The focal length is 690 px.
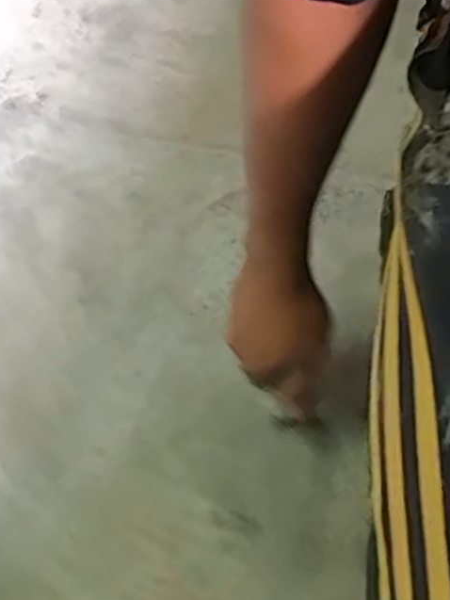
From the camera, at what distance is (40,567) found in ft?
2.186

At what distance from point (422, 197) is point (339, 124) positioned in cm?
18.7

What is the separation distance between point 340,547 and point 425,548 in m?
0.418

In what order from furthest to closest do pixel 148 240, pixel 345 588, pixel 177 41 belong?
pixel 177 41 > pixel 148 240 > pixel 345 588

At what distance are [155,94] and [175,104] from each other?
0.038m

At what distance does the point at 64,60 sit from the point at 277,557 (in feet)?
2.199

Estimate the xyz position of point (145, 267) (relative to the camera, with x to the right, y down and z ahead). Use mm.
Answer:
(-85, -38, 779)

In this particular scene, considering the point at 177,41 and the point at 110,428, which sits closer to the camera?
the point at 110,428

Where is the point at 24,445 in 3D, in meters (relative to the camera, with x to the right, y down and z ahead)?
(-0.185, 0.131, 0.716)

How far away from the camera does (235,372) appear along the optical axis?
2.318ft

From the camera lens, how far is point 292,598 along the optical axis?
0.614 meters

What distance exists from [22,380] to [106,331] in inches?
3.63

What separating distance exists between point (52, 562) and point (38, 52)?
0.641 m

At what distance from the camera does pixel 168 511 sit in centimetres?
66.4

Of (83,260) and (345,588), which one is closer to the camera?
(345,588)

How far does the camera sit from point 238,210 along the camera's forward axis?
769mm

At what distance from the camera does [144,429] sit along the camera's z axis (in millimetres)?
702

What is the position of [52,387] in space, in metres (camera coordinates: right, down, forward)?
(-0.168, 0.081, 0.741)

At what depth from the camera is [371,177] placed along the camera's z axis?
30.13 inches

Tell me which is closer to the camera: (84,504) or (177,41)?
(84,504)

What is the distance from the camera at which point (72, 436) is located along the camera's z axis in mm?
712

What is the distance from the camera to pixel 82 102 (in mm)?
896

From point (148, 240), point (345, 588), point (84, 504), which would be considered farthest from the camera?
point (148, 240)
